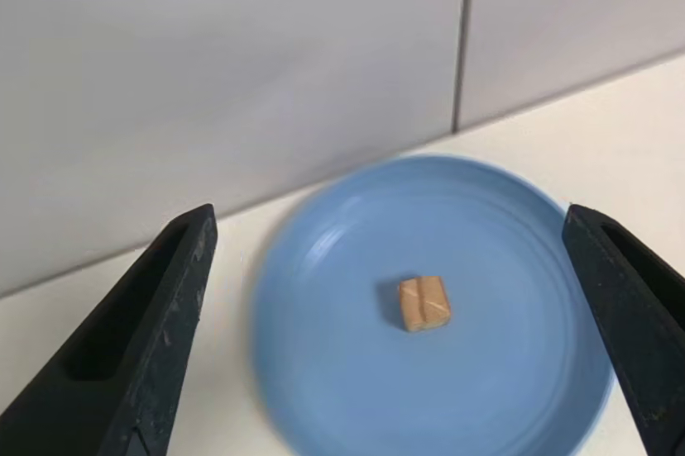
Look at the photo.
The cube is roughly 2.9 cm across.
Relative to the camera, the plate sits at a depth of 30.8 cm.
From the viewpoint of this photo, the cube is 31.1 cm away.
